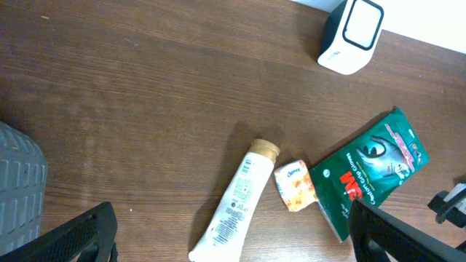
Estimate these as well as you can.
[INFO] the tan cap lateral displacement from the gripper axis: Right by 4.7 cm
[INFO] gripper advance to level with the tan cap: 25.1 cm
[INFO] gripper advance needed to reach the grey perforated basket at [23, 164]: 11.5 cm
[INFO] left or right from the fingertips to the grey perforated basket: Left
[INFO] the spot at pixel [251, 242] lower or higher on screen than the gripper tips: Lower
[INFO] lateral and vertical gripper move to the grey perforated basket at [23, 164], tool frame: Left by 20.0 cm, then down by 5.4 cm
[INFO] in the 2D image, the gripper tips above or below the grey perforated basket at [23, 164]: Below
